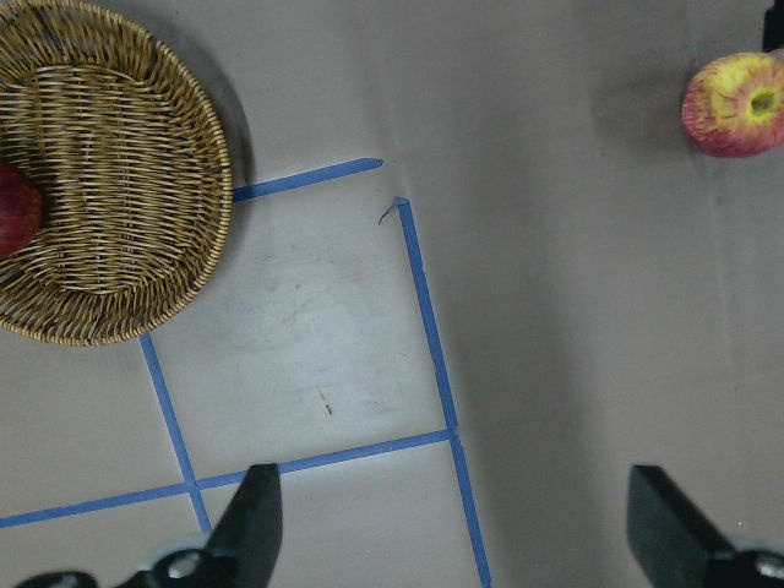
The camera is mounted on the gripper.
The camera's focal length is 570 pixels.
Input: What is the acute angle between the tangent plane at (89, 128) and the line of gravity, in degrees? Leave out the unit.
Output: 90
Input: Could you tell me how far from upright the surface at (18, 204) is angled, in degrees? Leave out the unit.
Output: 11
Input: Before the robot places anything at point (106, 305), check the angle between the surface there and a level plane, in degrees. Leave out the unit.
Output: 43
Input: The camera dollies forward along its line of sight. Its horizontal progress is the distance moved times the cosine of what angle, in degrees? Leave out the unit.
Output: 78
